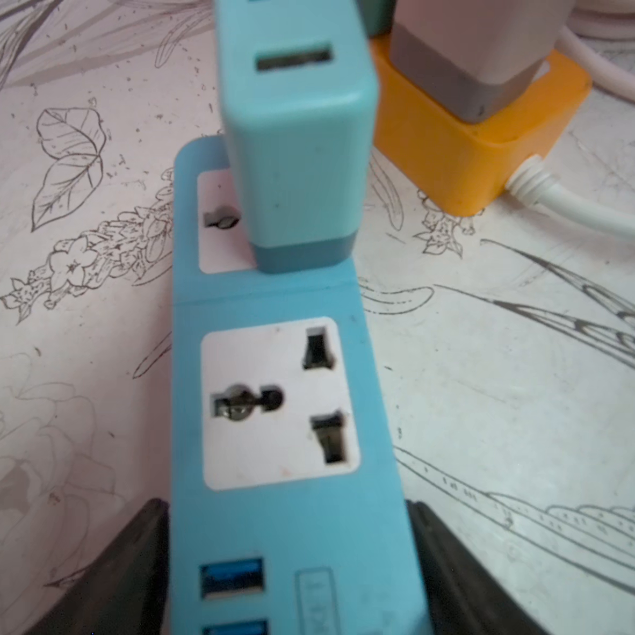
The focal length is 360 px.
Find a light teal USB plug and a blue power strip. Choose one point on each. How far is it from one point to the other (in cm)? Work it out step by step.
Light teal USB plug: at (297, 167), depth ~ 6.1 cm
Blue power strip: at (281, 402), depth ~ 7.5 cm
Offset in the image plane ~ 4.0 cm
Depth offset = 7.5 - 6.1 = 1.4 cm
Distance = sqrt(offset in the image plane**2 + depth offset**2) = sqrt(4.0**2 + 1.4**2) = 4.2 cm
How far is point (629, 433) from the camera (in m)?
0.10
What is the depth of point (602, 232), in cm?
11.9
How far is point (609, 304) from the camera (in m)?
0.12
